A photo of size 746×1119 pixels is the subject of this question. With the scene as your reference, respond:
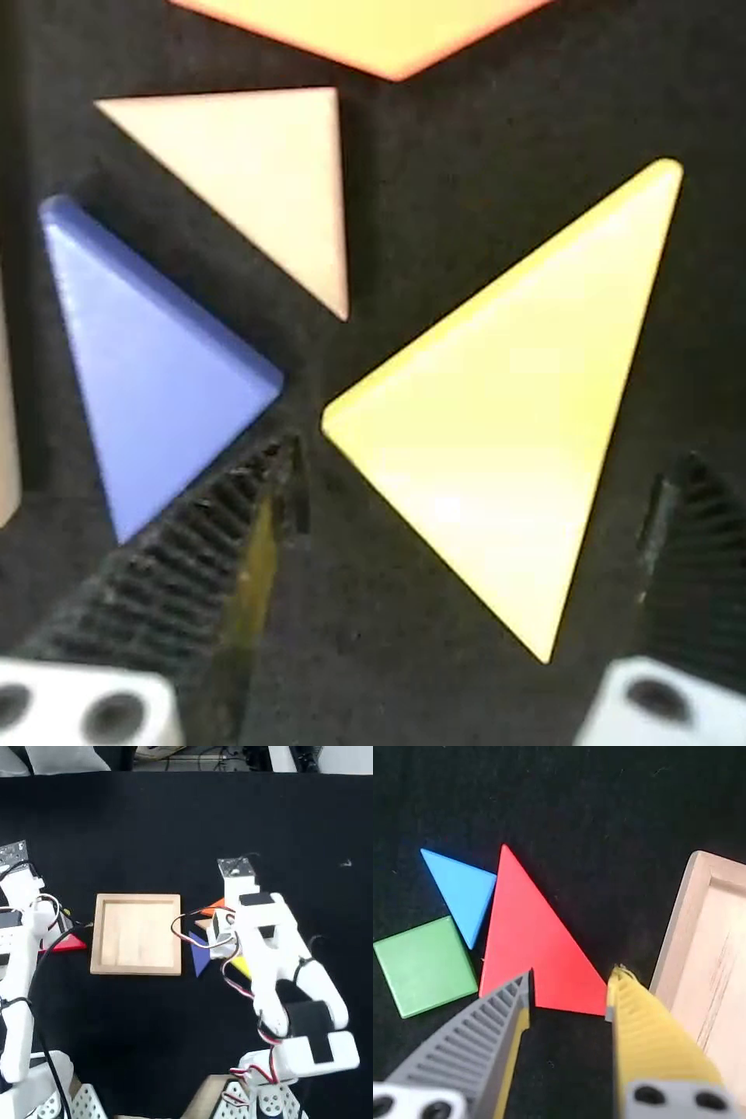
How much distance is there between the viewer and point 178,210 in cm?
11.4

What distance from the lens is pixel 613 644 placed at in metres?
0.151

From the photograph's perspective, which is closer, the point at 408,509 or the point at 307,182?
the point at 307,182

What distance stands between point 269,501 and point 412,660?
6.6 centimetres

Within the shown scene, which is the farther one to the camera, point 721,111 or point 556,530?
point 556,530

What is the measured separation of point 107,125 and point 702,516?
0.108 meters

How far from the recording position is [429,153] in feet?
0.358

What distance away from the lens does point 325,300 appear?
11.5 centimetres

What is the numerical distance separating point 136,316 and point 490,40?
0.070 m

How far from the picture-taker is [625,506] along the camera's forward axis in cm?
13.6

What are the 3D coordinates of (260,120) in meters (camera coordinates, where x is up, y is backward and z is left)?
(0.037, -0.103, 0.017)

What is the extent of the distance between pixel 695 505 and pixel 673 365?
1.03 inches

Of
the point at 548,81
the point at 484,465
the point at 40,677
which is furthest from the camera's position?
the point at 484,465

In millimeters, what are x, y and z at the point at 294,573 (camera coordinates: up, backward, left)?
(-41, -145, 16)

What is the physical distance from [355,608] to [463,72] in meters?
0.105

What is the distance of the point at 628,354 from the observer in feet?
0.394

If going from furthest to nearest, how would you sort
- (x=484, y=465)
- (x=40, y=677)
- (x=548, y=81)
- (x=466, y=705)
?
(x=466, y=705), (x=484, y=465), (x=548, y=81), (x=40, y=677)

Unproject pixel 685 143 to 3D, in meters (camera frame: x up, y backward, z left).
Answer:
(0.035, -0.108, -0.047)

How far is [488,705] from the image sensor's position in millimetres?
159

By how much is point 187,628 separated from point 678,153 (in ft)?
0.319

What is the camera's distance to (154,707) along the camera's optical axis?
7.3 cm

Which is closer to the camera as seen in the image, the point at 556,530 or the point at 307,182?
the point at 307,182

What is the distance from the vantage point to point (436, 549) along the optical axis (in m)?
0.142
